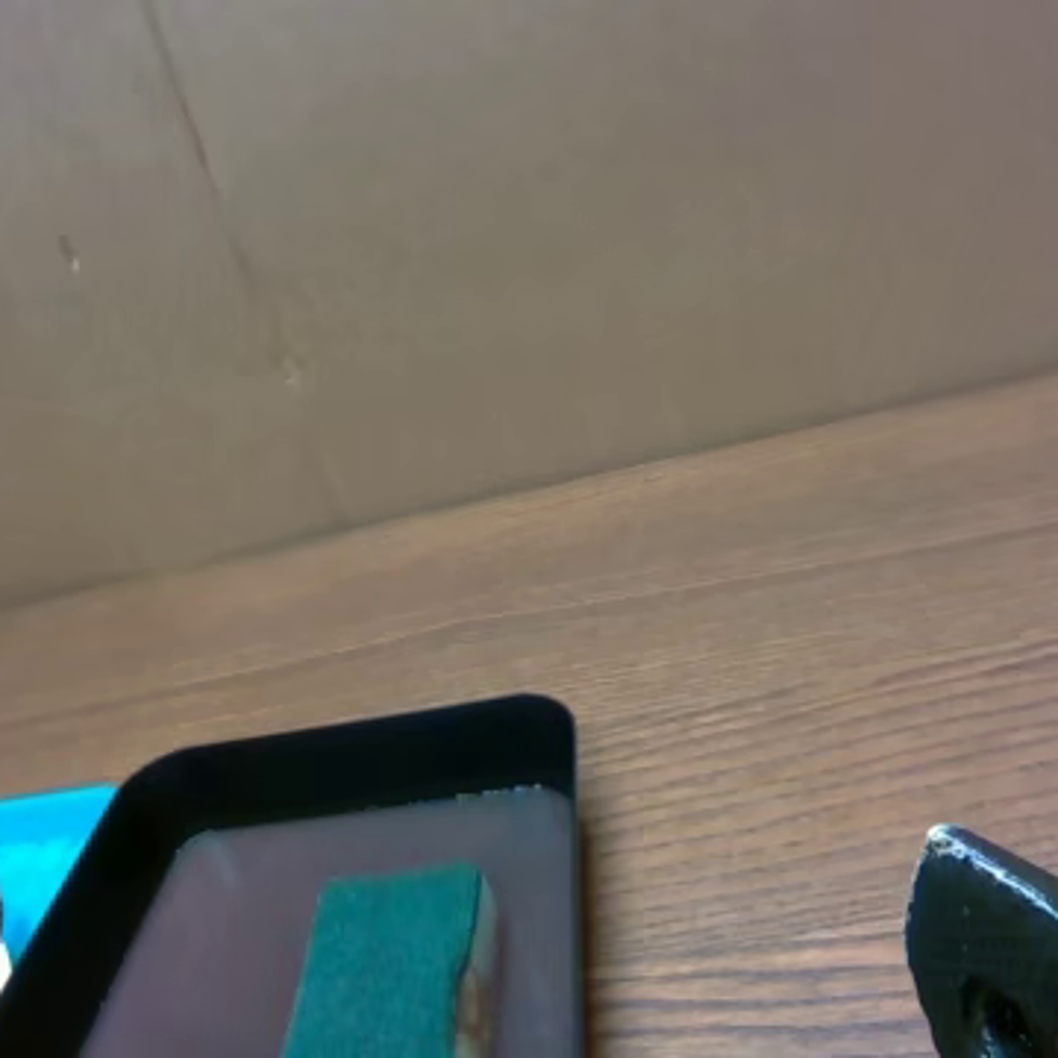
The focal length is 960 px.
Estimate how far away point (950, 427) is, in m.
0.54
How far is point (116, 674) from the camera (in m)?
0.56
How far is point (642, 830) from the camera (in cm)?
34.0
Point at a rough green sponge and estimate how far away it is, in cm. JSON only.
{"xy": [401, 956], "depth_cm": 28.2}
